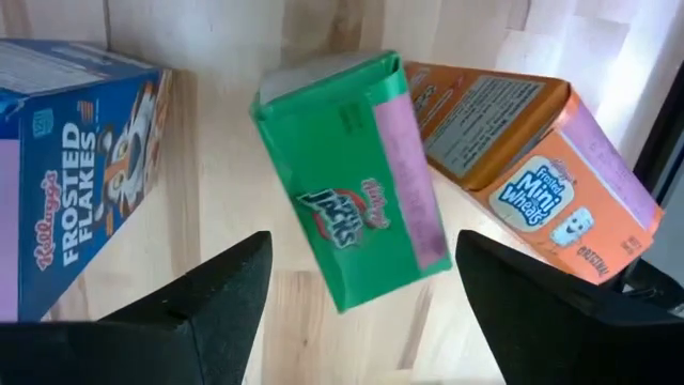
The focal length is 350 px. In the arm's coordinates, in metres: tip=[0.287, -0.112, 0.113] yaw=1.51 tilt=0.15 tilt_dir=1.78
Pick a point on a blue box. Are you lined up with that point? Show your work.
Blue box: at (75, 182)
Spot straight below the gripper: (373, 251)
Gap right in the image ≈ -0.089 m
Gap up in the image ≈ 0.021 m
Image right, in the arm's axes = (cos(yaw), sin(yaw)) = (cos(1.51), sin(1.51)) = (0.061, 0.998)
Image up, in the arm's axes = (-sin(yaw), cos(yaw)) = (-0.998, 0.061)
Move = gap right · image right + gap up · image up = -0.089 · (0.061, 0.998) + 0.021 · (-0.998, 0.061) = (-0.026, -0.088) m
Target = tip + move = (0.287, -0.112) + (-0.026, -0.088) = (0.261, -0.200) m
Length of the move = √((-0.026)² + (-0.088)²) = 0.092 m
Lined up (within 0.02 m)? 0.092 ≥ 0.02, so no
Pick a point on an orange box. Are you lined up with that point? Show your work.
Orange box: at (534, 151)
Spot straight below the gripper: (373, 251)
Gap right in the image ≈ 0.048 m
Gap up in the image ≈ 0.030 m
Image right, in the arm's axes = (cos(yaw), sin(yaw)) = (cos(1.51), sin(1.51)) = (0.061, 0.998)
Image up, in the arm's axes = (-sin(yaw), cos(yaw)) = (-0.998, 0.061)
Move = gap right · image right + gap up · image up = 0.048 · (0.061, 0.998) + 0.030 · (-0.998, 0.061) = (-0.027, 0.050) m
Target = tip + move = (0.287, -0.112) + (-0.027, 0.050) = (0.260, -0.062) m
Length of the move = √((-0.027)² + 0.050²) = 0.057 m
Lined up (within 0.02 m)? 0.057 ≥ 0.02, so no
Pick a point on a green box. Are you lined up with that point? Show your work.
Green box: at (353, 182)
Spot straight below the gripper: (373, 251)
Gap right in the image ≈ -0.006 m
Gap up in the image ≈ 0.024 m
Image right, in the arm's axes = (cos(yaw), sin(yaw)) = (cos(1.51), sin(1.51)) = (0.061, 0.998)
Image up, in the arm's axes = (-sin(yaw), cos(yaw)) = (-0.998, 0.061)
Move = gap right · image right + gap up · image up = -0.006 · (0.061, 0.998) + 0.024 · (-0.998, 0.061) = (-0.024, -0.005) m
Target = tip + move = (0.287, -0.112) + (-0.024, -0.005) = (0.263, -0.117) m
Length of the move = √((-0.024)² + (-0.005)²) = 0.025 m
Lined up (within 0.02 m)? 0.025 ≥ 0.02, so no
